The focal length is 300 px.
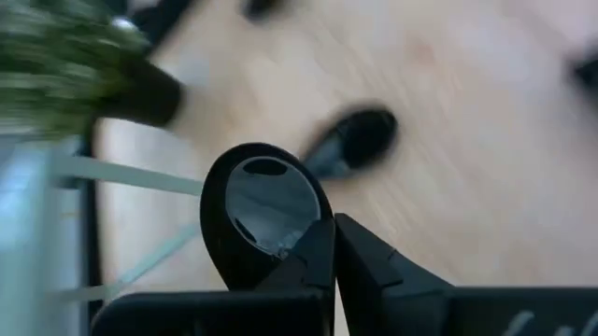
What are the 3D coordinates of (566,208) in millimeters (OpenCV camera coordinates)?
(137, 19, 155)

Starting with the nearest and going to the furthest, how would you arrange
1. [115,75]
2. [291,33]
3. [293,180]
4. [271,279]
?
[271,279]
[293,180]
[115,75]
[291,33]

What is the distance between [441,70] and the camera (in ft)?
0.688

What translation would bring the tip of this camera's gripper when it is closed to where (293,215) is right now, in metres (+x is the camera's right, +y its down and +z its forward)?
(-0.013, -0.002, 0.010)

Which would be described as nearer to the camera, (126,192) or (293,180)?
(293,180)

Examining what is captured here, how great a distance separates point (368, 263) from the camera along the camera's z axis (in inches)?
2.69

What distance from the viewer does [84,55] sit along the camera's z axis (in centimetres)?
24.3

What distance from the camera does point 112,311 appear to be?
3.6cm

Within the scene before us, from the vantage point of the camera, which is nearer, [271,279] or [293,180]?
[271,279]

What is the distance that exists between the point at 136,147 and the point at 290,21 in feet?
0.903

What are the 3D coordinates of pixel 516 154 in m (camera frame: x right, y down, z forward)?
(0.124, -0.010, 0.173)

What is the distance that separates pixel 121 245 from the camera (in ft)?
1.270

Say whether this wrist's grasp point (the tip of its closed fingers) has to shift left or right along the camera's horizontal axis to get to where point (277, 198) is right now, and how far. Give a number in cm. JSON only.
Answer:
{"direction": "left", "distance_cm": 2.0}

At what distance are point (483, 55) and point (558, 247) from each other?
0.406ft

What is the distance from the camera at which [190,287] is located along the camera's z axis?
0.975 ft

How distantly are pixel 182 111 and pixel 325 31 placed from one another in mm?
206

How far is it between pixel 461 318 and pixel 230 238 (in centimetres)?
9.6

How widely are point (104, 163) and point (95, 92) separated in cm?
9.7

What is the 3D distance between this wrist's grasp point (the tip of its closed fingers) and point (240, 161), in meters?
0.044

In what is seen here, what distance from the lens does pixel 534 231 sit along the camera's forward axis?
0.159 m

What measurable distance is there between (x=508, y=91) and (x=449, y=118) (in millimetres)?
35

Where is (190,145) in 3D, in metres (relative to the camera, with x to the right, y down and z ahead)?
(-0.130, -0.031, 0.354)

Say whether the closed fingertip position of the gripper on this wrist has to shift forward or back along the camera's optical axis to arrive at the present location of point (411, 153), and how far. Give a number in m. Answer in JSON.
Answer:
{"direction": "forward", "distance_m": 0.098}

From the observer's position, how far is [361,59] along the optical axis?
249 mm

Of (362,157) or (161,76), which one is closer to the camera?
(362,157)

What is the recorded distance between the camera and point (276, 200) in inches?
4.76

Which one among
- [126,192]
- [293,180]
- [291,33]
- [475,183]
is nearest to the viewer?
[293,180]
